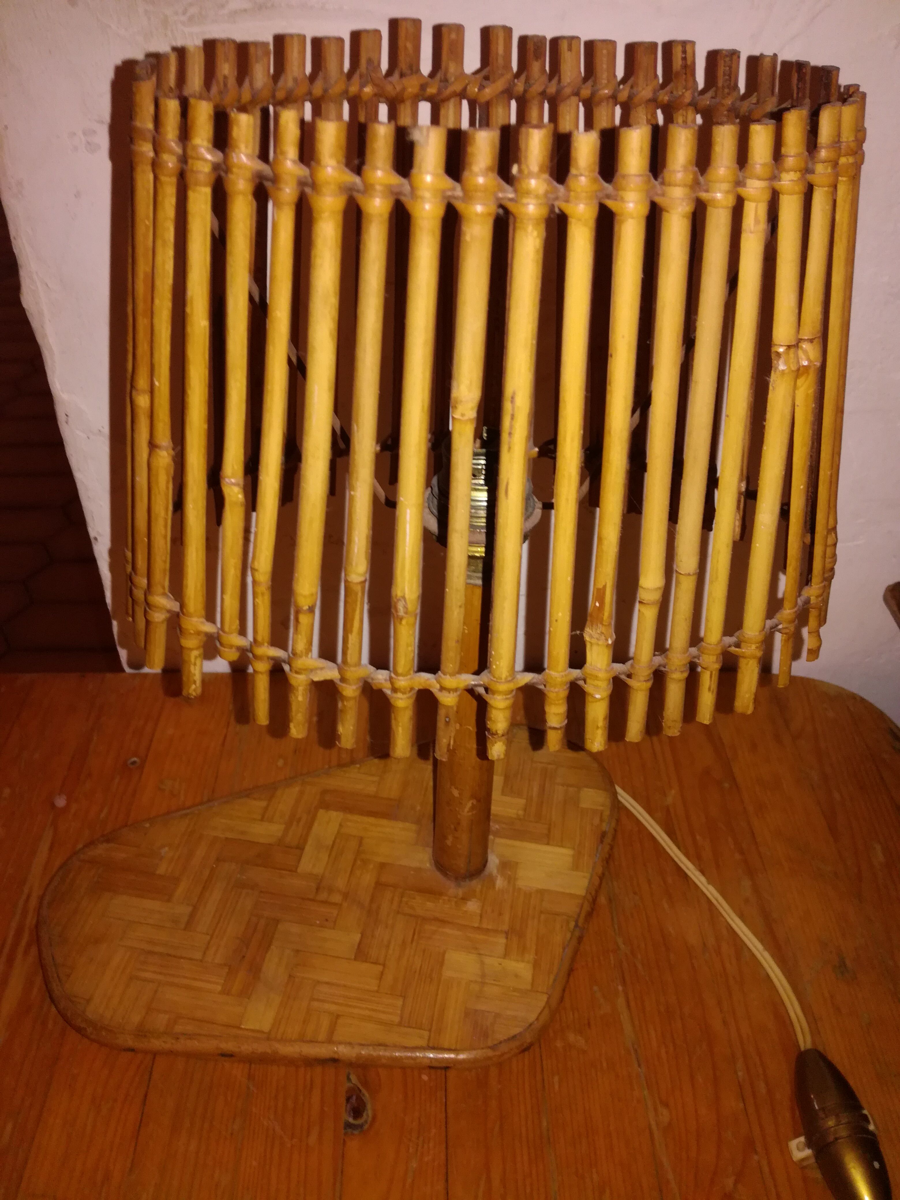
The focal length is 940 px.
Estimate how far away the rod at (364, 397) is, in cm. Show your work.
Endpoints: (384, 124), (341, 744)
True size ≈ 19.4 cm
Size in the image = √((384 - 341)² + (744 - 124)²) = 621 px
Distance from the camera = focal length × true size / size in the image = 940 × 19.4 / 621 = 29.4 cm
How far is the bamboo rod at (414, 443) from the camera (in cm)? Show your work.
Endpoints: (439, 126), (394, 756)
True size ≈ 19.6 cm
Size in the image = √((439 - 394)² + (756 - 126)²) = 632 px
Distance from the camera = focal length × true size / size in the image = 940 × 19.6 / 632 = 29.2 cm
